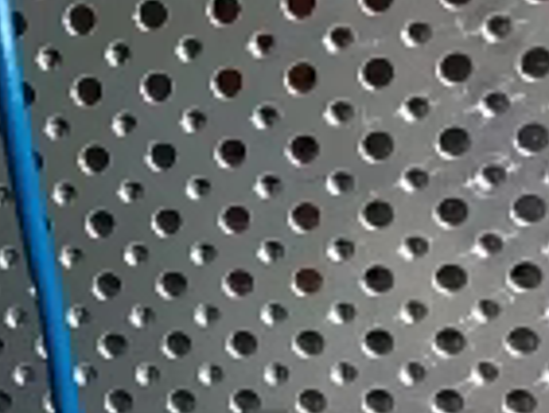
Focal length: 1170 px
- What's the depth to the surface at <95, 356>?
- About 0.362 m
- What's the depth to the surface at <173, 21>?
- About 0.328 m
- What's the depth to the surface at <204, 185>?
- About 0.347 m
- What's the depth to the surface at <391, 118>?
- About 0.334 m
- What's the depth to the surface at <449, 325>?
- About 0.354 m
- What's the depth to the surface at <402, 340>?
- About 0.356 m
